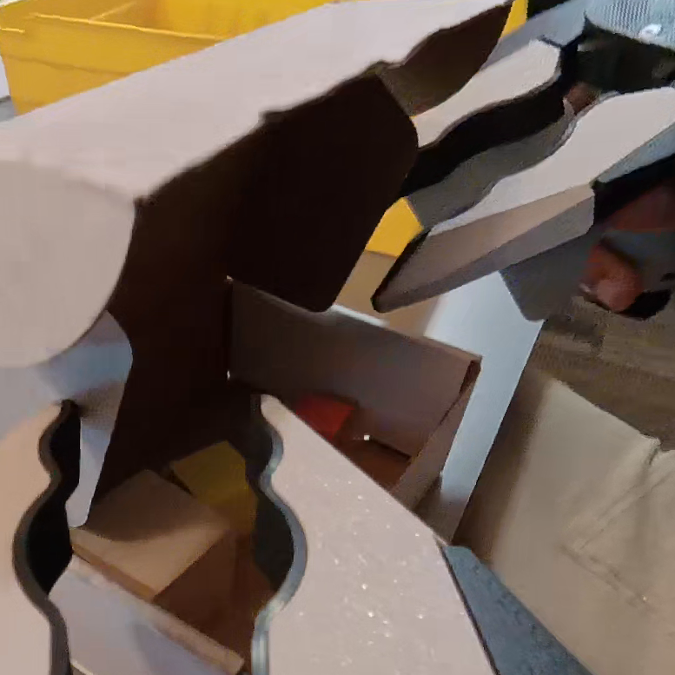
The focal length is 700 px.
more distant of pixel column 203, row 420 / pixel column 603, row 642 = pixel column 603, row 642
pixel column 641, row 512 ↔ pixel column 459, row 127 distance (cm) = 22
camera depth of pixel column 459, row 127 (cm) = 27
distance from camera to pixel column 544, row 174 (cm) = 24
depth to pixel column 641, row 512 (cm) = 38
